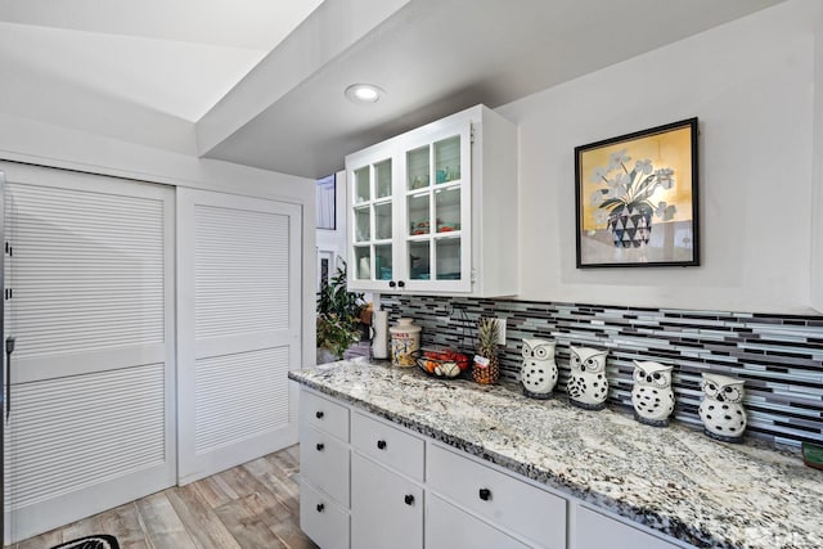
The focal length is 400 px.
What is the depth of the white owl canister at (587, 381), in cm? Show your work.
Endpoints: (587, 347), (588, 409)
True size ~ 23.8 cm
Size in the image = sqrt((588 - 587)**2 + (409 - 347)**2) = 62 px
Distance from the camera = focal length * true size / size in the image = 400 * 23.8 / 62 = 153.5 cm
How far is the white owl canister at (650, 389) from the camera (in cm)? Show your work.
Endpoints: (652, 361), (652, 425)
True size ~ 22.0 cm
Size in the image = 425 - 361 = 64 px
Distance from the camera = focal length * true size / size in the image = 400 * 22.0 / 64 = 137.5 cm
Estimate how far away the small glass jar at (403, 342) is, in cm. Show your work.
Endpoints: (405, 317), (405, 367)
True size ~ 27.9 cm
Size in the image = 367 - 317 = 50 px
Distance from the camera = focal length * true size / size in the image = 400 * 27.9 / 50 = 223.2 cm
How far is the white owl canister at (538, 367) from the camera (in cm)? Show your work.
Endpoints: (538, 338), (538, 398)
True size ~ 24.8 cm
Size in the image = 398 - 338 = 60 px
Distance from the camera = focal length * true size / size in the image = 400 * 24.8 / 60 = 165.3 cm
